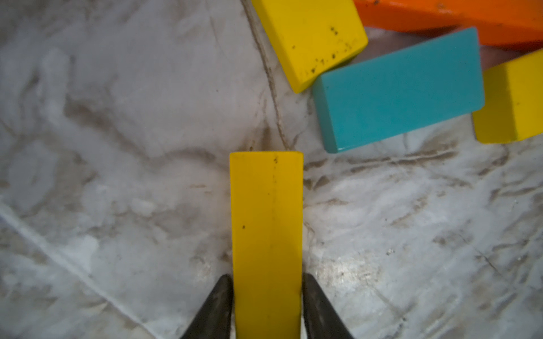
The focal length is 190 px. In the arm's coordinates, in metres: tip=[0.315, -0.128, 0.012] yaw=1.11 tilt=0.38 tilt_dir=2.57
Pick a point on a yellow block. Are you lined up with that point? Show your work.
Yellow block: at (266, 174)
Where the gripper would land: (268, 284)
Offset right in the image ≈ -0.002 m
Offset up in the image ≈ 0.053 m
Image right, in the arm's axes = (cos(yaw), sin(yaw)) = (cos(1.11), sin(1.11)) = (0.445, 0.896)
Image up, in the arm's axes = (-sin(yaw), cos(yaw)) = (-0.896, 0.445)
Move = offset right * image right + offset up * image up = -0.002 * (0.445, 0.896) + 0.053 * (-0.896, 0.445) = (-0.048, 0.022) m
Target = tip + move = (0.315, -0.128) + (-0.048, 0.022) = (0.267, -0.106) m
Length of the move = sqrt((-0.048)^2 + 0.022^2) = 0.053 m
Lined up (within 0.02 m)? 0.053 >= 0.02, so no
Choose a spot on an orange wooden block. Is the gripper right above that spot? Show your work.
Orange wooden block: at (440, 19)
Where the gripper would land: (268, 284)
Offset right in the image ≈ 0.069 m
Offset up in the image ≈ 0.111 m
Image right, in the arm's axes = (cos(yaw), sin(yaw)) = (cos(1.11), sin(1.11)) = (0.445, 0.896)
Image up, in the arm's axes = (-sin(yaw), cos(yaw)) = (-0.896, 0.445)
Move = offset right * image right + offset up * image up = 0.069 * (0.445, 0.896) + 0.111 * (-0.896, 0.445) = (-0.069, 0.111) m
Target = tip + move = (0.315, -0.128) + (-0.069, 0.111) = (0.246, -0.017) m
Length of the move = sqrt((-0.069)^2 + 0.111^2) = 0.131 m
Lined up (within 0.02 m)? 0.131 >= 0.02, so no
